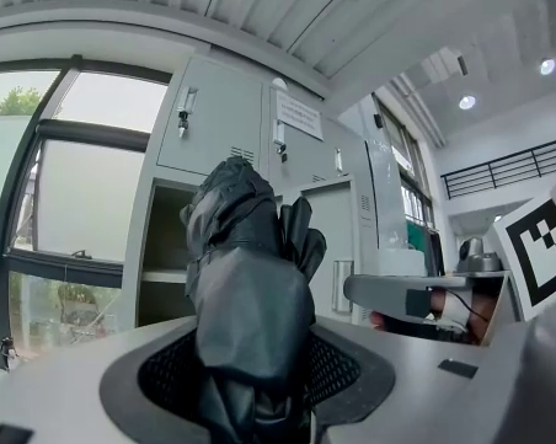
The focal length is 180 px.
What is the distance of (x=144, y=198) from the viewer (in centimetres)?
32.5

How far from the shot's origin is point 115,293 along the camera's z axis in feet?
3.106

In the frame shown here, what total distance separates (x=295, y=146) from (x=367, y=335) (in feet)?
2.027

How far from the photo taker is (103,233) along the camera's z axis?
2.814ft

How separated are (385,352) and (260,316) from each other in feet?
0.187

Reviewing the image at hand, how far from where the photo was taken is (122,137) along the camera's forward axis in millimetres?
856

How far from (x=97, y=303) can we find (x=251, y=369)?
5.275 feet

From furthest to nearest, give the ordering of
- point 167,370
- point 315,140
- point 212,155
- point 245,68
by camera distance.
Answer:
1. point 245,68
2. point 315,140
3. point 212,155
4. point 167,370

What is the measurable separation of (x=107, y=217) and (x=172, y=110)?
0.974 metres

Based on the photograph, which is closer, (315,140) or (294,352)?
(294,352)

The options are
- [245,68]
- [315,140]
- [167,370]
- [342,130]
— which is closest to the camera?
[167,370]

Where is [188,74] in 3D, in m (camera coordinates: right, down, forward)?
(-0.246, -0.448, 0.428)

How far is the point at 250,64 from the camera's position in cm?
122.7

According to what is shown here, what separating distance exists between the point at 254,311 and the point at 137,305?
14.38 inches

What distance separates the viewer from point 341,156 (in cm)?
77.0

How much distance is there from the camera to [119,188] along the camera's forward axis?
916 millimetres

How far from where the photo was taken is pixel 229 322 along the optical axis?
0.074 metres

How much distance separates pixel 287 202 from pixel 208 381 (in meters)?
0.370

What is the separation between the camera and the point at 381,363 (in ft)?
0.191

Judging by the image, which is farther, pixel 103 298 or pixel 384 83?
pixel 384 83

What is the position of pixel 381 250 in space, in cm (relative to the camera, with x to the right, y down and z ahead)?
(48.8, 12.7, 83.0)

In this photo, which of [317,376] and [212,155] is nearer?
[317,376]

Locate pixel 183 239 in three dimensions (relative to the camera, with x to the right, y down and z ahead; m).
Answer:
(-0.400, 0.073, 0.723)
